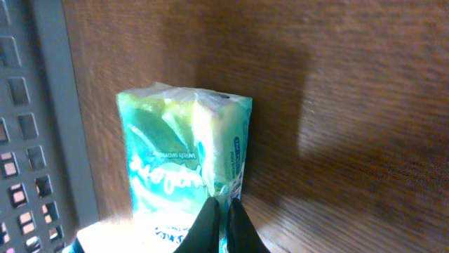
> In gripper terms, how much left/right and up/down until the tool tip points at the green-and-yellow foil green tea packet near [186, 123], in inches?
left: 0.5 inches, then up: 1.5 inches
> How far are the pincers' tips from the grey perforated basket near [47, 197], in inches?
10.8 inches
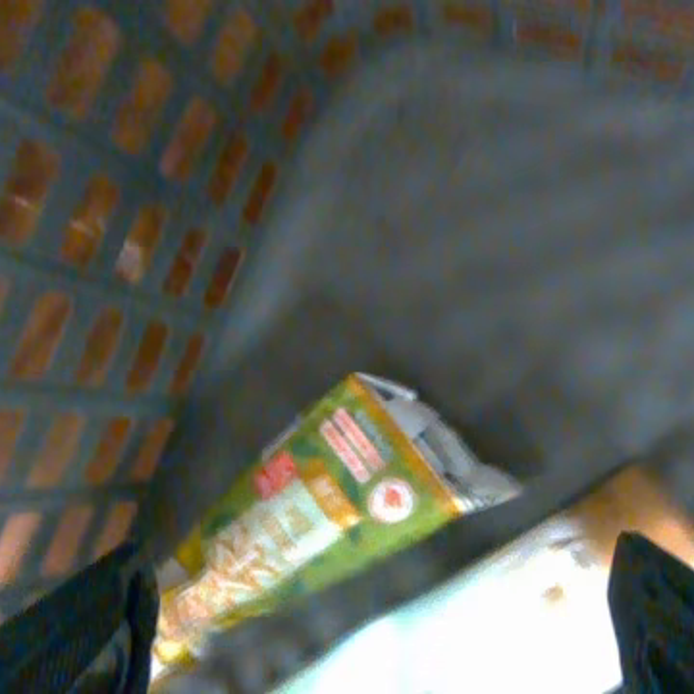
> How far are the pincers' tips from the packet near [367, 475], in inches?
4.1 inches
